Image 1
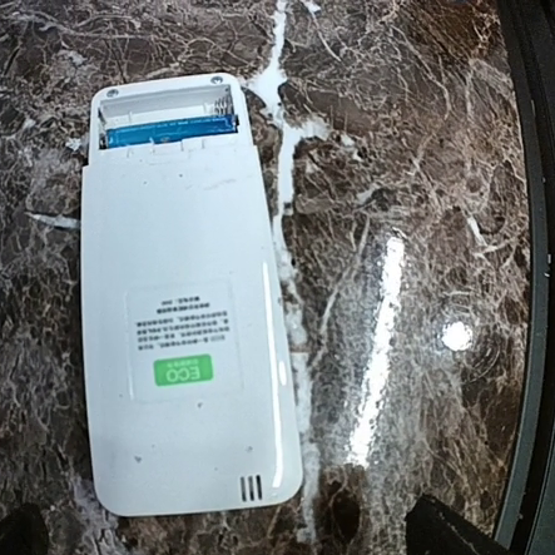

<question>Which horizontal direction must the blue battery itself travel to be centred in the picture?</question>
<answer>right</answer>
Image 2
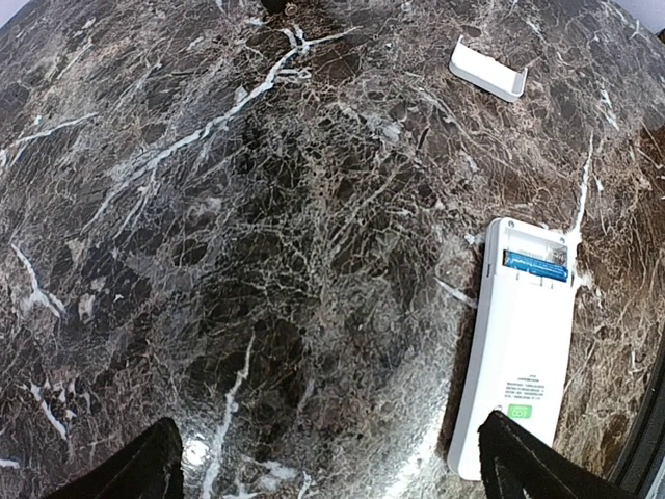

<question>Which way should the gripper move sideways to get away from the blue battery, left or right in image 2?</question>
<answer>left</answer>
